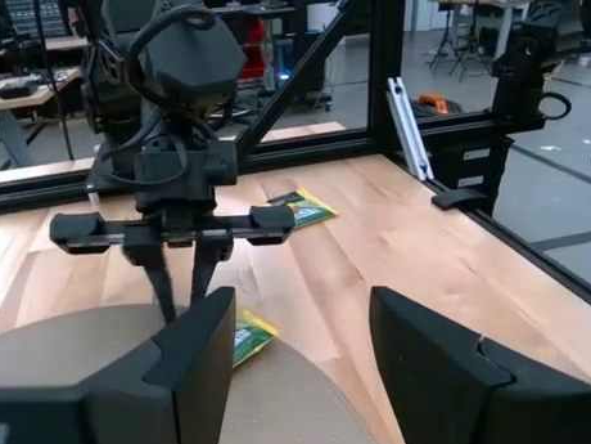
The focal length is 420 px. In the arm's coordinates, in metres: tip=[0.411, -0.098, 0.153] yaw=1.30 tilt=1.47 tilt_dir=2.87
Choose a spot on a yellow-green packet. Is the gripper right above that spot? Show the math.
Yellow-green packet: pixel (310, 210)
Going straight down, the gripper lands: below the picture
Error right in the picture ≈ 0.032 m
Error up in the picture ≈ 0.353 m
Picture right, in the arm's axes = (cos(yaw), sin(yaw)) = (cos(1.30), sin(1.30)) = (0.267, 0.964)
Picture up, in the arm's axes = (-sin(yaw), cos(yaw)) = (-0.964, 0.267)
Move = error right × picture right + error up × picture up = 0.032 × (0.267, 0.964) + 0.353 × (-0.964, 0.267) = (-0.332, 0.125) m
New position = tip + move = (0.411, -0.098) + (-0.332, 0.125) = (0.079, 0.027) m
Distance to move = √((-0.332)² + 0.125²) = 0.355 m
Lined up (within 0.02 m)? 0.355 ≥ 0.02, so no
